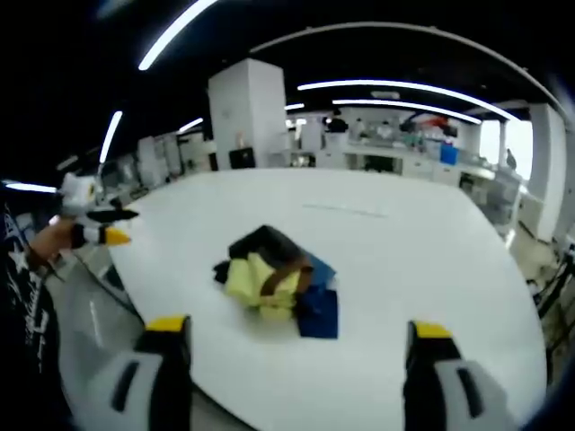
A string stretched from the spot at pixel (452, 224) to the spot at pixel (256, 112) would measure 3072 mm.
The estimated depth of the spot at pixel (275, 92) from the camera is 2808 mm.
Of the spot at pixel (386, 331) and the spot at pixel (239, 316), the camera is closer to the spot at pixel (386, 331).
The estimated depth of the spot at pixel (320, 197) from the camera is 647 mm.
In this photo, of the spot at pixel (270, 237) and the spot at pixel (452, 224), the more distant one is the spot at pixel (452, 224).
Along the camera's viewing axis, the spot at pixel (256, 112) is 2559 mm out.
